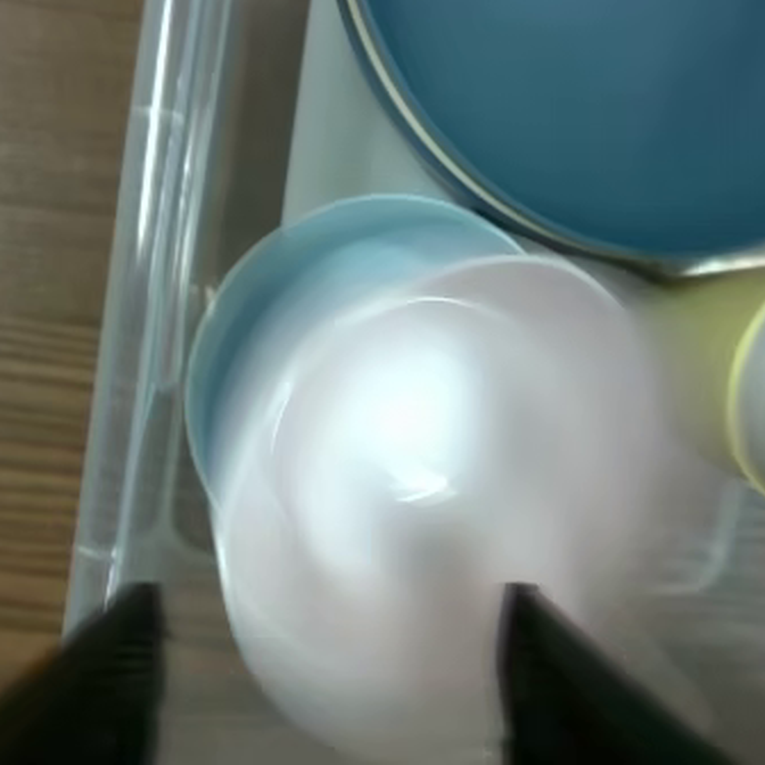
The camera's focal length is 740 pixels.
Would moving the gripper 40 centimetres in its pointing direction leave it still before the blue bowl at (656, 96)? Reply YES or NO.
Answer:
NO.
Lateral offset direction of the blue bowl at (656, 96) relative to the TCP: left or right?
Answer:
right
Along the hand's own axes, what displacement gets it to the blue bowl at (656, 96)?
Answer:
11.2 centimetres to the right / 4.1 centimetres up / 19.9 centimetres forward.
